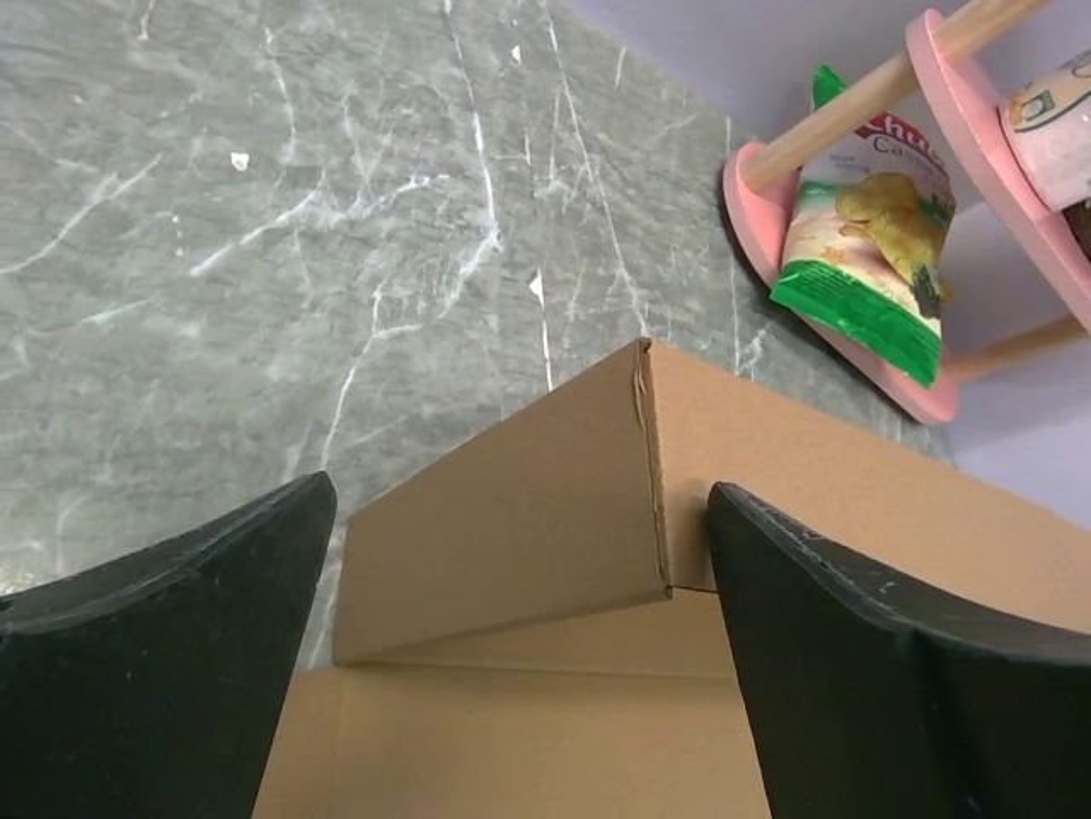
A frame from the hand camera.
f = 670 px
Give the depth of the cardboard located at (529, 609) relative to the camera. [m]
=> 0.171 m
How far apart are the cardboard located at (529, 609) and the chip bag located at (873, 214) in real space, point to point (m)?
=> 0.514 m
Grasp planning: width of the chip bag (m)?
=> 0.125 m
